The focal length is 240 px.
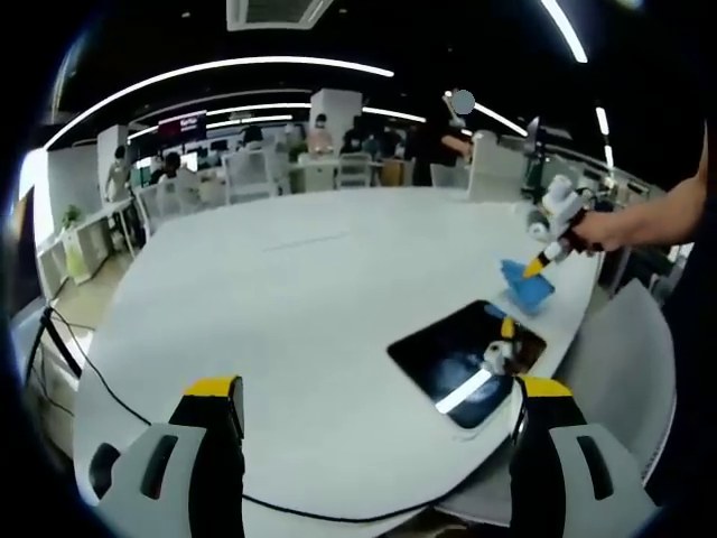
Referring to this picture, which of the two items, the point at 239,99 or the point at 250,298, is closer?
the point at 250,298

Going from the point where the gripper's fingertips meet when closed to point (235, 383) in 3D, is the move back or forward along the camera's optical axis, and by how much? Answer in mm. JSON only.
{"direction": "back", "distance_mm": 36}

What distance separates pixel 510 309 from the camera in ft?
1.280

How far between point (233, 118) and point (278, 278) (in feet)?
11.703

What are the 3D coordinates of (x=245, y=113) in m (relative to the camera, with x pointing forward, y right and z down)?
(2.563, -1.820, -2.346)

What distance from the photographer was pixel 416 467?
168 mm

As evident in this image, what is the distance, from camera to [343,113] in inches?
119.05

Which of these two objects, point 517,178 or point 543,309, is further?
point 517,178

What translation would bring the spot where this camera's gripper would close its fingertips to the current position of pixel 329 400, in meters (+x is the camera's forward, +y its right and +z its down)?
(0.111, -0.041, 0.091)

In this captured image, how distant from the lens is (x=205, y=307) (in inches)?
13.67

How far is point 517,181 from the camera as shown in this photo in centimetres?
132.5

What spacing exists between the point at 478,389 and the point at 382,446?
0.448ft

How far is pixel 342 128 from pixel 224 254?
3.390m

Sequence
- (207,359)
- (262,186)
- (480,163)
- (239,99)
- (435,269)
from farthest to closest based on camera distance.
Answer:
(239,99) > (262,186) > (480,163) > (435,269) > (207,359)

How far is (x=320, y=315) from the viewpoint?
36.1 centimetres

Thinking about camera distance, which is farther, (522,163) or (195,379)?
(522,163)

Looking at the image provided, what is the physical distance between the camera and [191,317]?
320 millimetres

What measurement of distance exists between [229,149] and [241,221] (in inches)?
89.79

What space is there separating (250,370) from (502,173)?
155.7cm

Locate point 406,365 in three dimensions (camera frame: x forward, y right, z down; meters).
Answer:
(0.281, 0.046, 0.116)

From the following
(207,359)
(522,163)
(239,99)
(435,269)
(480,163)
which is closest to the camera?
(207,359)

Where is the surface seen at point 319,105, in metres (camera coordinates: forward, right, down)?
(2.836, -0.737, -2.479)

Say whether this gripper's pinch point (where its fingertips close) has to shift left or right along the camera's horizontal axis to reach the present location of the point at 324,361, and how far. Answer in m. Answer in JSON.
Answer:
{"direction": "left", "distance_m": 0.055}

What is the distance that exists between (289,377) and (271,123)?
3.720m

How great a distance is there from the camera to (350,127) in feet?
10.385

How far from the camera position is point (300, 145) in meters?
3.043

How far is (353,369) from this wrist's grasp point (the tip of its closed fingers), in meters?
0.167
